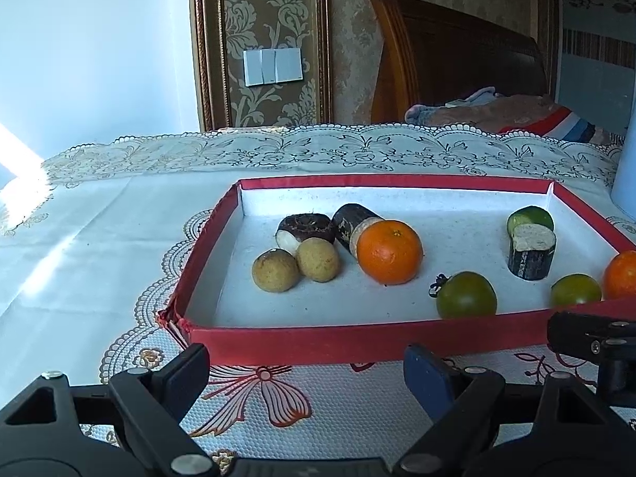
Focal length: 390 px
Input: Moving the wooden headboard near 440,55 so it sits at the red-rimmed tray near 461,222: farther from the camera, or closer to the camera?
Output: closer
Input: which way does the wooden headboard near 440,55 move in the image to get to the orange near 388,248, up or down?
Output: down
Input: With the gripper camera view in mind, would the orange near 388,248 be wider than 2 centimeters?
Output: yes
